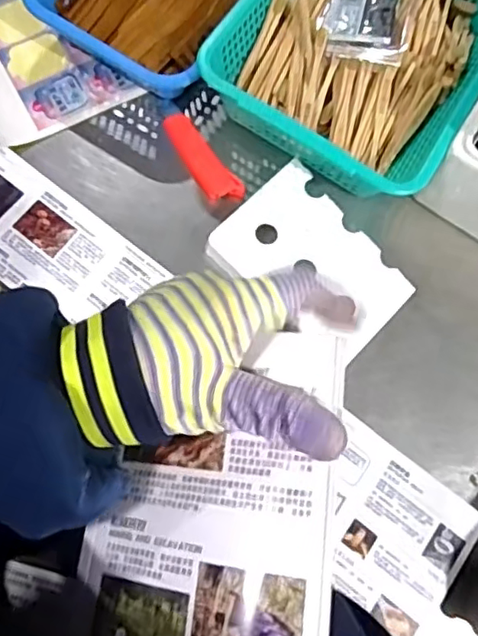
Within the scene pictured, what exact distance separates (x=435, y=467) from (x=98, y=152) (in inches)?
19.58

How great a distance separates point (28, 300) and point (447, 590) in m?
0.51

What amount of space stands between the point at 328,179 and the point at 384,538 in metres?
0.37

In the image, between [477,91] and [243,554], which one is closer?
[243,554]

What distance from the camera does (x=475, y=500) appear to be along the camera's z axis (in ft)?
2.10

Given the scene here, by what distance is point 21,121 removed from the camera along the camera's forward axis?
0.67 metres

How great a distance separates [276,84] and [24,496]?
0.56 meters

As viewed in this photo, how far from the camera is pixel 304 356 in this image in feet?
0.95

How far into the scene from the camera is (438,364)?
664 mm

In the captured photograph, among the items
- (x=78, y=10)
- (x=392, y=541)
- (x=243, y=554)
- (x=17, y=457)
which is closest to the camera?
(x=17, y=457)

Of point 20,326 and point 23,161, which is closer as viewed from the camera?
point 20,326

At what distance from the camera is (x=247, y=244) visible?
2.113 ft

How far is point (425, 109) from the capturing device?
66.6cm

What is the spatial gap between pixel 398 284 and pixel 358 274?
4.4 cm

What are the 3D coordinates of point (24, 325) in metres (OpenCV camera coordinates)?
(-0.086, 0.003, 0.242)

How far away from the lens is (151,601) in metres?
0.28

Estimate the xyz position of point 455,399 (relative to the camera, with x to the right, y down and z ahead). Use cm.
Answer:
(22.6, 8.4, 66.3)

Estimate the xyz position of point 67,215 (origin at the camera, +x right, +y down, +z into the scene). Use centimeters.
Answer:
(-18.4, -11.0, 64.1)

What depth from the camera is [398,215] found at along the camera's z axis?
0.72 meters

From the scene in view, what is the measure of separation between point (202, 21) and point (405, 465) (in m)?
0.54

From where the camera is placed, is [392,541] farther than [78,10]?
No

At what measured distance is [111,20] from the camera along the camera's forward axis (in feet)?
2.25

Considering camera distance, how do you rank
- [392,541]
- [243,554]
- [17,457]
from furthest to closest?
[392,541], [243,554], [17,457]
